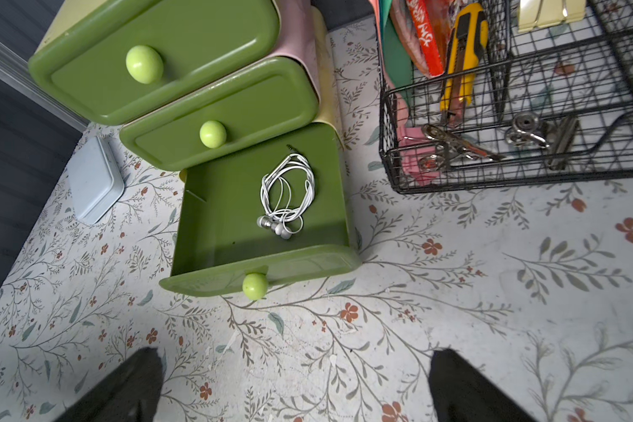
If the knob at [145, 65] were pushed sideways until it fit snugly against the coiled white earphone, which way would it travel in the photo, left or right?
right
Which way in the image would the coiled white earphone need to slide to cover the knob, left or right?
left
Moving the drawer at [196, 7] away from the photo's centre by pushing: which side is the pusher on, left or right?
right
If this photo were flipped horizontally, which side would the drawer at [196, 7] be on, left or right?
right
Counting pixel rows from the top of the image, which of the knob or the coiled white earphone has the higher row index?
the coiled white earphone
